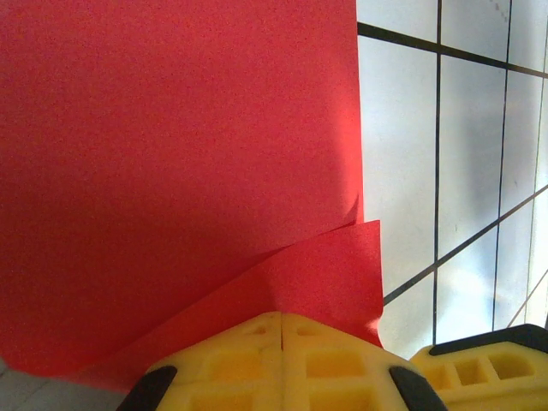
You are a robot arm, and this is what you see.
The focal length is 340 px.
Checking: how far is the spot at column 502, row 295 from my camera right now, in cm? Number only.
25.5

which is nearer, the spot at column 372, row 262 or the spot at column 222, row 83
spot at column 222, row 83

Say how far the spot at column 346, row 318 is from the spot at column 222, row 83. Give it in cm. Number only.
8.2

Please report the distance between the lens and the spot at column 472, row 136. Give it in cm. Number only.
18.2

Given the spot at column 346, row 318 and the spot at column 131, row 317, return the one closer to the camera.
spot at column 131, row 317

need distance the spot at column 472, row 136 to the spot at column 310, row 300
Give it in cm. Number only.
14.3

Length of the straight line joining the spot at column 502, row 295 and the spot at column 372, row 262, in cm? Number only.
20.3

